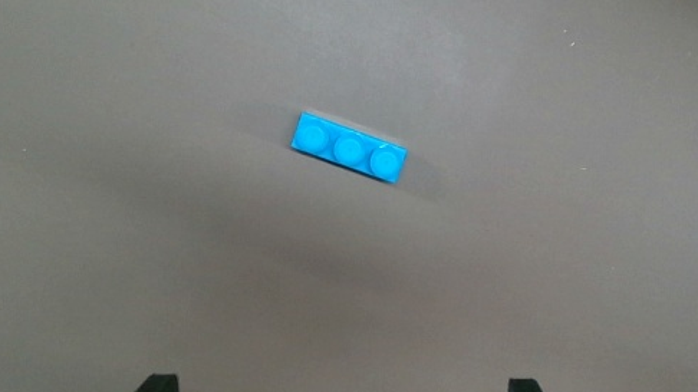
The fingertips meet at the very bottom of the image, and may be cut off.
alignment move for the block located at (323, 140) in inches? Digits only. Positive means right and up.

[-1.4, +2.7]

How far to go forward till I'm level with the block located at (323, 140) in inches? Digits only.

11.8

